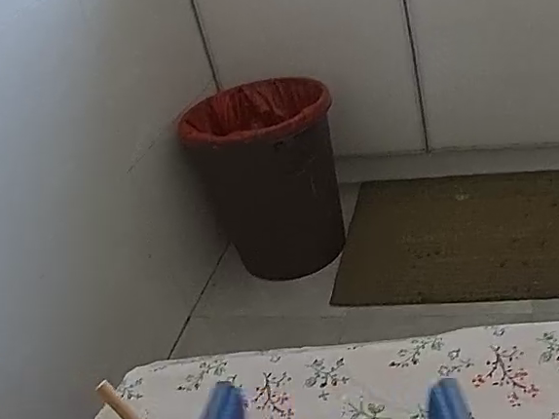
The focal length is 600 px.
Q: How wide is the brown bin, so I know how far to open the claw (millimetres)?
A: 219 millimetres
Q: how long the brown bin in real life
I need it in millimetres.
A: 361 millimetres
